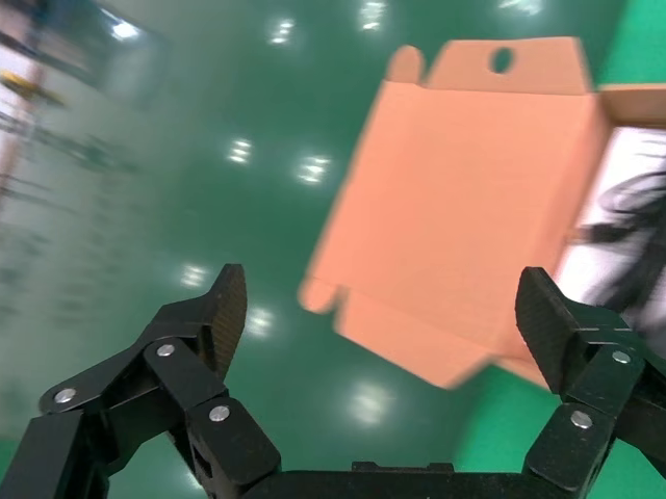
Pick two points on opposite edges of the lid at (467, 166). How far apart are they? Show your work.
Real size ≈ 31.6 cm
Edges: (413, 372), (500, 41)
Size in pixels = √((500 - 413)² + (372 - 41)²) = 342 px
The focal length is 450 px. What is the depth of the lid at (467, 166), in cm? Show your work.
Distance from the camera = focal length · real size / size in pixels = 450 · 31.6 / 342 = 41.6 cm
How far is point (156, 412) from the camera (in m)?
0.106
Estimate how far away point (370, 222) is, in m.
0.479
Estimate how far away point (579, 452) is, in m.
0.077
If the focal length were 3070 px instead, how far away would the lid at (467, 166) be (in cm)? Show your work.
Distance from the camera = focal length · real size / size in pixels = 3070 · 31.6 / 342 = 283.7 cm
